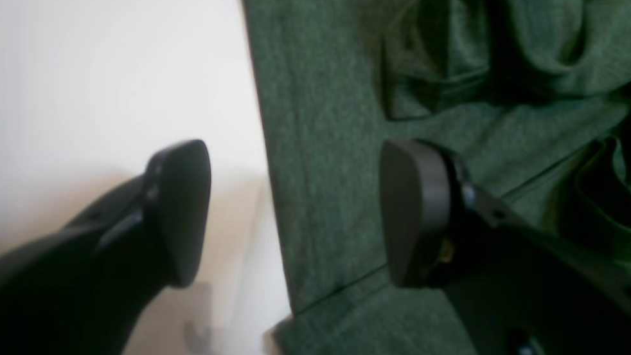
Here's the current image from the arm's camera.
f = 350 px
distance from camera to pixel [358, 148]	7 inches
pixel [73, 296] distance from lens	2 inches
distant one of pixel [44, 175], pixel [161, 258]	pixel [44, 175]
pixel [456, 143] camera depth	7 inches
